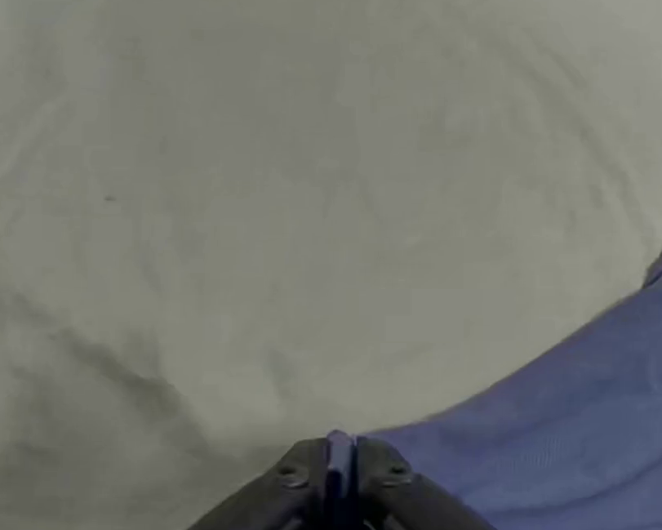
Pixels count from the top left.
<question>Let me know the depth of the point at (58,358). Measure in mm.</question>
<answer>144</answer>
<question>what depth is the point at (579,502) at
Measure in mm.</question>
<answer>145</answer>
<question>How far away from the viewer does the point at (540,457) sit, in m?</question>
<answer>0.148</answer>
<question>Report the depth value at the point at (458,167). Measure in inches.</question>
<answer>8.6</answer>
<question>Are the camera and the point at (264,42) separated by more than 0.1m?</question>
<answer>yep</answer>
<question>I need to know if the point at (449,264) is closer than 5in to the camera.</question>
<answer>nope</answer>
